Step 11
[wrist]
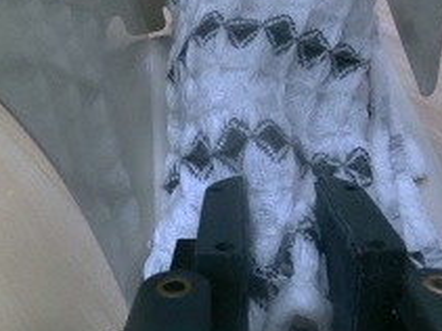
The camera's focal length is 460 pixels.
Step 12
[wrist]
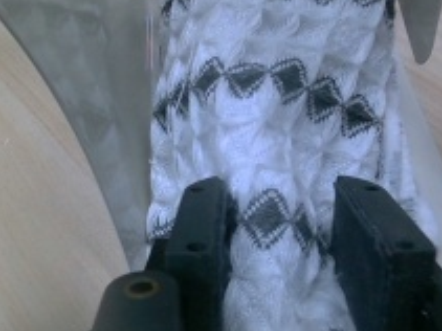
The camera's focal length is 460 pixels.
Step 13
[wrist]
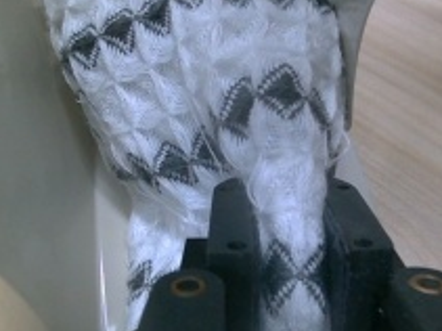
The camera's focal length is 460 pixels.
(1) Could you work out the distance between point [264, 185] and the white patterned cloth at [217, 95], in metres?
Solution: About 0.022 meters apart.
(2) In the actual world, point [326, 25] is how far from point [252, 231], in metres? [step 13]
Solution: Estimated: 0.053 meters.
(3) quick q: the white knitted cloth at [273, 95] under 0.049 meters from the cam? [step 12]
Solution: No.
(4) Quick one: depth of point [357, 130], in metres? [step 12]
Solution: About 0.100 meters.
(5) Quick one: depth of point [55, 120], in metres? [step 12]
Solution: I'd estimate 0.158 meters.
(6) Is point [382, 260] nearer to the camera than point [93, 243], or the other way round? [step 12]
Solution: It's point [382, 260].
